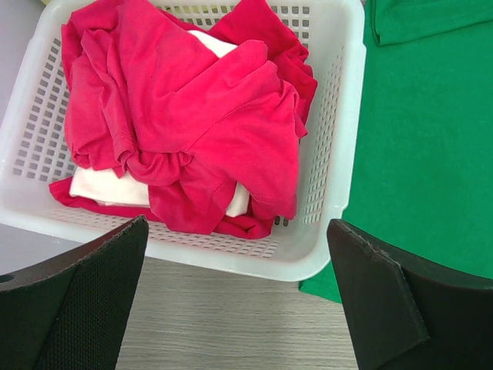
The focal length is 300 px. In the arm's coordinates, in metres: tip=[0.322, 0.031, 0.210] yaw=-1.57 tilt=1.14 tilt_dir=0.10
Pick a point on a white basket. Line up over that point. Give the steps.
White basket: pixel (35, 156)
Spot straight below the gripper: (275, 243)
Offset right in the picture ≈ -0.263 m
Offset up in the picture ≈ 0.099 m
Picture right, in the arm's axes = (cos(yaw), sin(yaw)) = (cos(-1.57), sin(-1.57)) = (0.001, -1.000)
Picture up, in the arm's axes = (-sin(yaw), cos(yaw)) = (1.000, 0.001)
Move = offset right * picture right + offset up * picture up = -0.263 * (0.001, -1.000) + 0.099 * (1.000, 0.001) = (0.099, 0.263) m
New position = tip + move = (0.322, 0.031) + (0.099, 0.263) = (0.421, 0.294) m
Length of the move = sqrt(0.099^2 + 0.263^2) = 0.281 m
Lined up already (within 0.02 m)? 0.281 >= 0.02, so no
